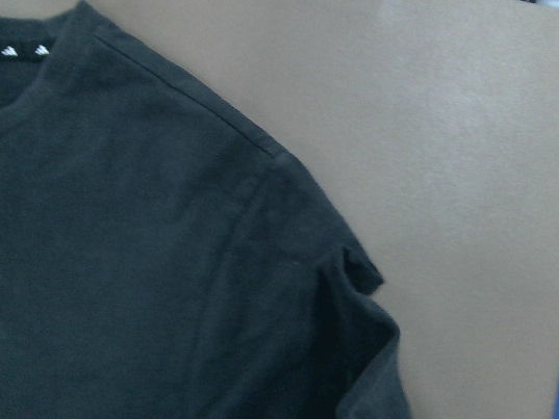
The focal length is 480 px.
Is the spot at pixel (173,299) out past 0.35m from the camera? Return a boolean. Answer: false
Determine the distance from the spot at pixel (173,299) to the spot at pixel (257,360). [m] Answer: about 0.053m
Depth estimate for the spot at pixel (415,355), please. [m] Answer: about 0.235m
Find the depth of the spot at pixel (206,4). [m] Answer: about 0.281m
How far does the camera sit from the spot at pixel (90,94)? [m] Answer: about 0.272m
Depth to the spot at pixel (123,61), please. [m] Answer: about 0.272m
I'd like the distance from the camera to the spot at pixel (257,360). [m] Answer: about 0.239m
